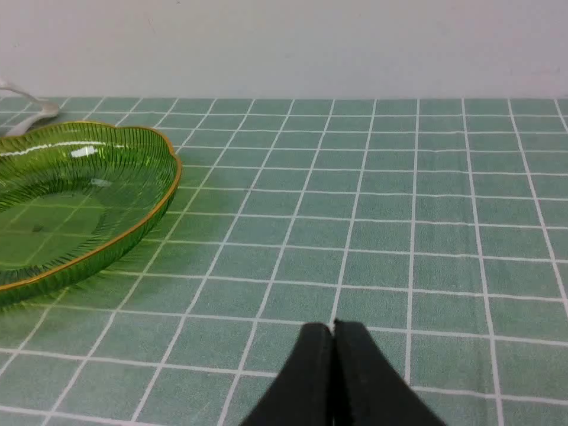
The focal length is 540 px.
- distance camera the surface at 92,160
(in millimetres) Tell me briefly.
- The surface at 92,160 appears at a camera distance of 513 mm.
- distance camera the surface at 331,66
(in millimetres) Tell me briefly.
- The surface at 331,66 appears at a camera distance of 605 mm.
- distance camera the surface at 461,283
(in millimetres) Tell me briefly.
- The surface at 461,283 appears at a camera distance of 345 mm.
